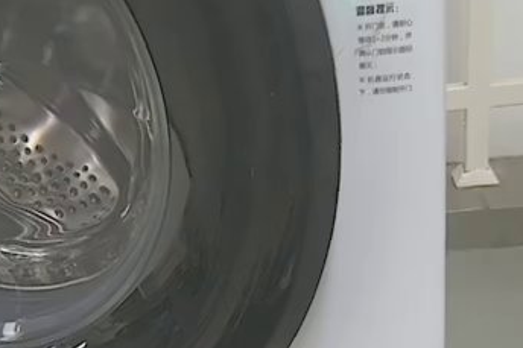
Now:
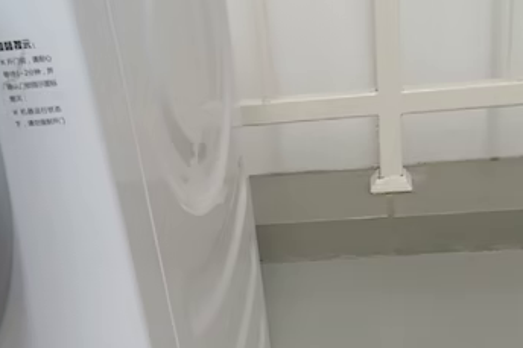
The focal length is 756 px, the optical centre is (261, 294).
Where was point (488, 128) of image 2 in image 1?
out of view
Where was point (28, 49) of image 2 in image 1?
[390, 13]
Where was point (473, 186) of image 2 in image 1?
out of view
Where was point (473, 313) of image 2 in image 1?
out of view
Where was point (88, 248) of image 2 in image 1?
[407, 220]
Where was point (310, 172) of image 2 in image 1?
hidden
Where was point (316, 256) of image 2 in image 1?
hidden
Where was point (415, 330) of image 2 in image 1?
out of view
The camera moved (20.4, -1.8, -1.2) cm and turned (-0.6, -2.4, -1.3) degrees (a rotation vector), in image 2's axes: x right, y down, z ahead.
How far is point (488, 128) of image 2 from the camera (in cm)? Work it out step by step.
Same point in image 1: out of view, so can't triangulate
Depth ≈ 132.7 cm
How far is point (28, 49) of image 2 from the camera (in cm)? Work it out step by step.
Same point in image 1: (390, 13)
Lens distortion: small
Corrected for the turn = (390, 13) rotated by (0.6, 2.4, 1.3) degrees = (430, 5)
Shift in x = 430 - 28 = 402 px
Pixels from centre = 430 - 261 = 169 px
Depth = (focal length · move right - pixels from centre · move ahead) / shift = (756 · 20.4 - 169 · (-1.2)) / 402 = (15422.4 - (-202.8)) / 402 = 15625.2 / 402 = 38.9 cm
